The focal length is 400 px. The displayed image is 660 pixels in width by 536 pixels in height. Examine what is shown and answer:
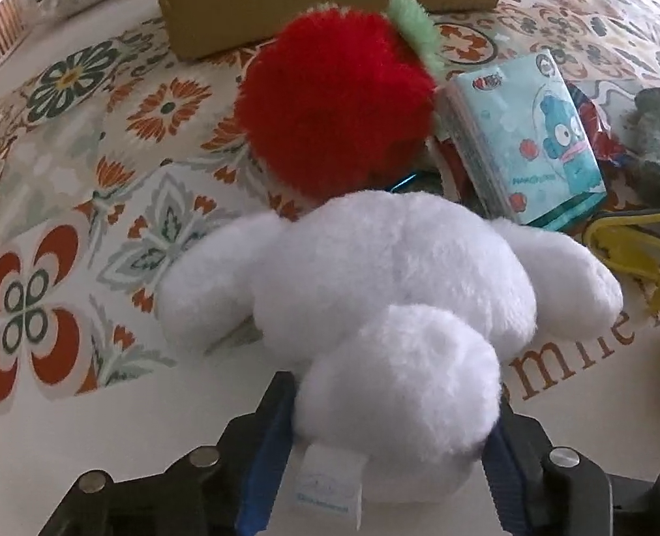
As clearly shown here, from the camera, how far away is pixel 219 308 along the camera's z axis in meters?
0.12

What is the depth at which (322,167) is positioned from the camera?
0.471 feet

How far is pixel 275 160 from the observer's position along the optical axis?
0.15m

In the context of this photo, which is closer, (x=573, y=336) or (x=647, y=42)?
(x=573, y=336)

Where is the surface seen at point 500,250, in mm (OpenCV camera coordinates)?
(46, -5, 102)

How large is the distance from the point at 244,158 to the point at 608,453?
20.4cm

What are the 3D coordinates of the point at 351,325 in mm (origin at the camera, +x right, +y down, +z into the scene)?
(5, 14, 95)

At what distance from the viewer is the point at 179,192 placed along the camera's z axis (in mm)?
179

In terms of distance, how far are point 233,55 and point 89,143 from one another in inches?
4.10

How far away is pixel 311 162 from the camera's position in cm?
14.2

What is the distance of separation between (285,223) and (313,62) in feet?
0.19

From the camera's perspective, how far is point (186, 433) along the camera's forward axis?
0.13m

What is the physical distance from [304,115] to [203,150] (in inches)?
3.17

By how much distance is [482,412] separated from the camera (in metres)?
0.08

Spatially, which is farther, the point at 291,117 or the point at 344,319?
the point at 291,117

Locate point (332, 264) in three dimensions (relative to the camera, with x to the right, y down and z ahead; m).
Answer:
(0.001, -0.001, 0.101)

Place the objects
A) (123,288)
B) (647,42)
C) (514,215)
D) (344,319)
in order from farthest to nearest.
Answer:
(647,42) > (123,288) > (514,215) > (344,319)

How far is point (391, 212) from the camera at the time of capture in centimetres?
10.6

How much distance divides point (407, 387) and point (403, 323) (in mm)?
15

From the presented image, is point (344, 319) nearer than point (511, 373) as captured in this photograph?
Yes

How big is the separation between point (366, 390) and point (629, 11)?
461 millimetres

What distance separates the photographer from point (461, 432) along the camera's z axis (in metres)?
0.08

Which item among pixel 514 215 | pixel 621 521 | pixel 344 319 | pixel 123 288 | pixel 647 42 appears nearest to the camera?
pixel 621 521
